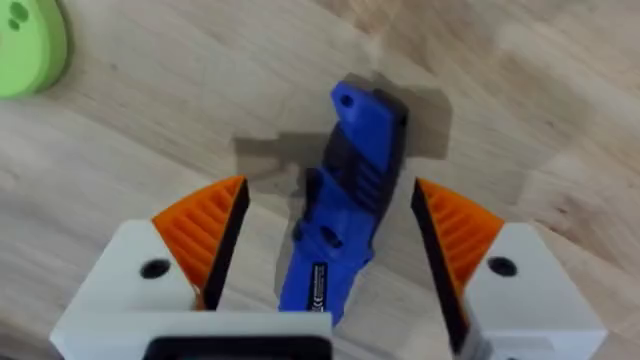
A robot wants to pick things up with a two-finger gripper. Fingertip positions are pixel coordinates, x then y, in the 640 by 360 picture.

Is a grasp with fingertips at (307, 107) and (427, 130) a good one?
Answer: No

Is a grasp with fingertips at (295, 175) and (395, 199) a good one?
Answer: Yes

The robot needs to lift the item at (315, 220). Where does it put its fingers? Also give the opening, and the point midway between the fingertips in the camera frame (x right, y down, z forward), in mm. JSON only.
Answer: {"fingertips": [[289, 190], [396, 215]], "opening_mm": 74, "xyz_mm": [13, 19, 247]}

